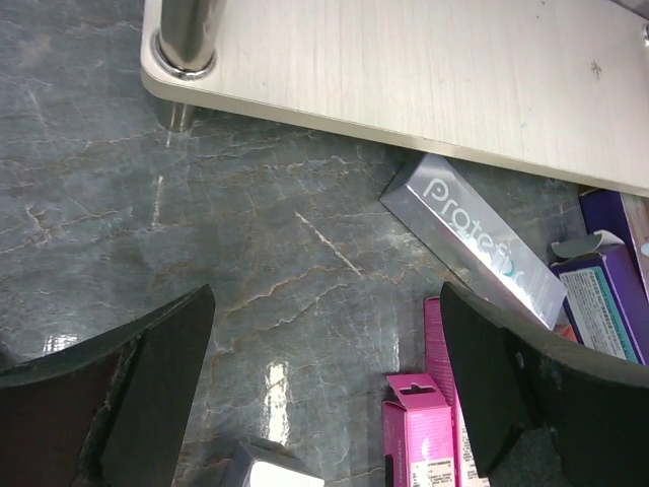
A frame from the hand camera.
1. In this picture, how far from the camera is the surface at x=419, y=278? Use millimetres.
About 310 mm.
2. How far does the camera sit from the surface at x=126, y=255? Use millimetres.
The camera is 226 mm from the surface at x=126, y=255.
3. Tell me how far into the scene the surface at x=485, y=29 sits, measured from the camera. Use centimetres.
The camera is 30.1 cm from the surface at x=485, y=29.
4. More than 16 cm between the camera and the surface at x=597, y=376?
No.
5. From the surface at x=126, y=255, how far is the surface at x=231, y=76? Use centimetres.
I'd say 11.6 cm.
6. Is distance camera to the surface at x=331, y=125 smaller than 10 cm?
No.
